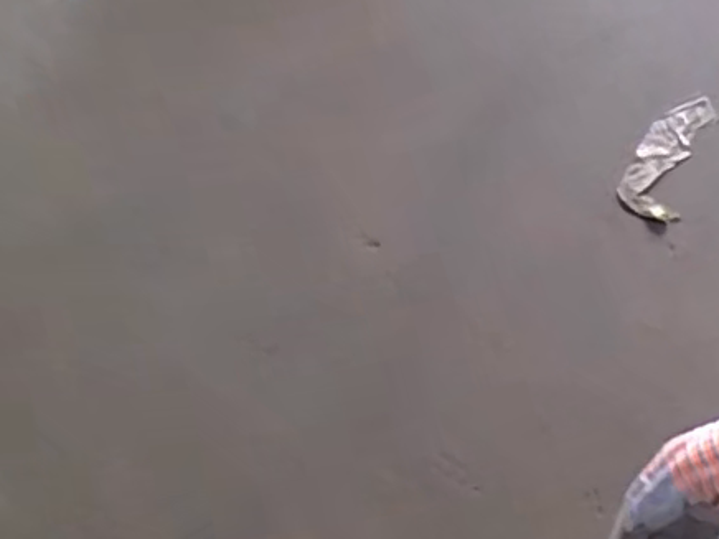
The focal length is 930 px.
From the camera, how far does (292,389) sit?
166.6 centimetres

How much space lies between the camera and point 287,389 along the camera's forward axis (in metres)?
1.666

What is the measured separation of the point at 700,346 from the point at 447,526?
2.417 ft

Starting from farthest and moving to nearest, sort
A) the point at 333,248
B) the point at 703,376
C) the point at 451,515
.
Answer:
the point at 703,376 > the point at 333,248 > the point at 451,515

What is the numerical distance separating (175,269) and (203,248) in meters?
0.065

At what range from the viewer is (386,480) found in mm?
1426

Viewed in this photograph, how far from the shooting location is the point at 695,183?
1.683 metres

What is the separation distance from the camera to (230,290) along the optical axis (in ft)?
5.666

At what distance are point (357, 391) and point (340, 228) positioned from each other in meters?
0.301

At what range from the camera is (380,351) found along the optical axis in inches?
67.05

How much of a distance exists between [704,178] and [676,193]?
0.061m

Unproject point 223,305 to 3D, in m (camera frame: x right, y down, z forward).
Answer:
(-0.246, 0.066, 1.731)

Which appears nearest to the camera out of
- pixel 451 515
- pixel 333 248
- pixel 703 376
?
pixel 451 515

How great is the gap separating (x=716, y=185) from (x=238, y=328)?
3.115ft

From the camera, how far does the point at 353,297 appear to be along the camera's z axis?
1.641 meters

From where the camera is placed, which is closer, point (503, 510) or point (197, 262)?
point (503, 510)

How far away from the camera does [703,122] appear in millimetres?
1749

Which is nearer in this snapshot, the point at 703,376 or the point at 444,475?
the point at 444,475

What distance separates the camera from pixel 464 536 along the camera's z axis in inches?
54.30

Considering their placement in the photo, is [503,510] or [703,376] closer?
[503,510]

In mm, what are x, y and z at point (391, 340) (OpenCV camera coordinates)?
(61, 130, 1704)

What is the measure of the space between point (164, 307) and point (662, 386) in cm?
98.1

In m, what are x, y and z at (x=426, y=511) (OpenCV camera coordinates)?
(0.101, 0.360, 1.388)
